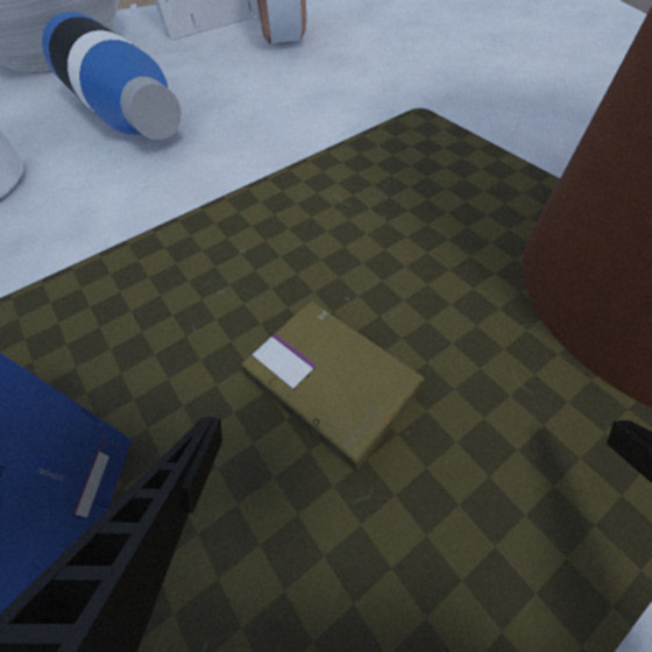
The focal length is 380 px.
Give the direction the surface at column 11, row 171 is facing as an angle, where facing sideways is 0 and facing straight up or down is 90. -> 0°.
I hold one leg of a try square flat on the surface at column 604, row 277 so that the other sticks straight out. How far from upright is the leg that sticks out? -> 90°.
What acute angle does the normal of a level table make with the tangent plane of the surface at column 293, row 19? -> 26°.
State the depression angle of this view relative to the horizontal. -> 56°.
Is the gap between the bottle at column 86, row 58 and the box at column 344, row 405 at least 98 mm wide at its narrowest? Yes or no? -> Yes.
